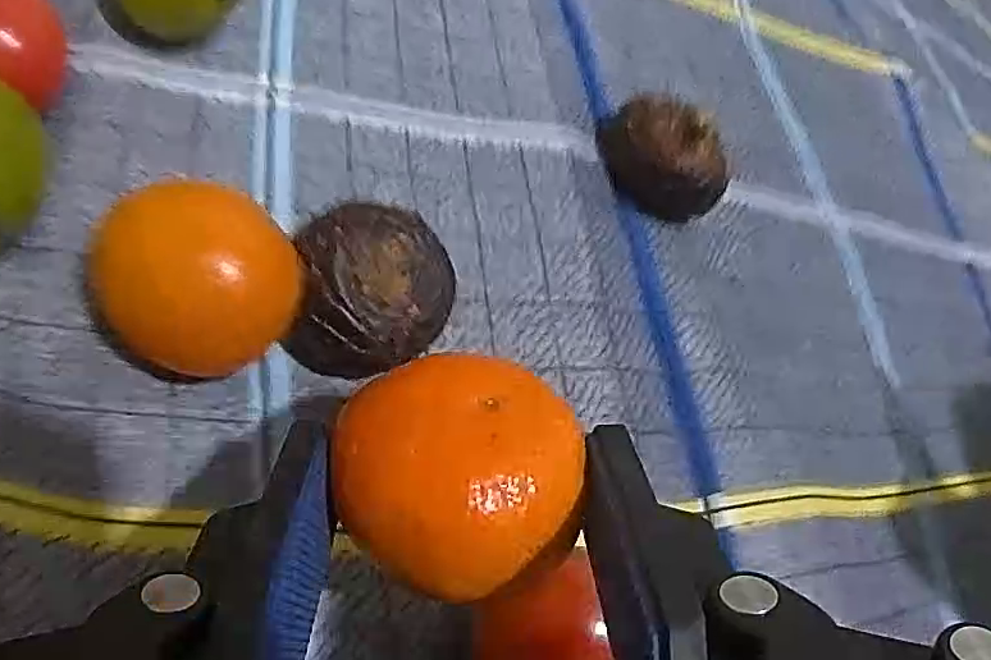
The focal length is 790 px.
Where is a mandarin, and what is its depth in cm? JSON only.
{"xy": [455, 455], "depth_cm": 10.3}
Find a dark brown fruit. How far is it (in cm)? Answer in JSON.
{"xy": [661, 150], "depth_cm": 21.5}
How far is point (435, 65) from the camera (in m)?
0.224
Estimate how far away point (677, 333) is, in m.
0.204
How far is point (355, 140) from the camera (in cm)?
19.6
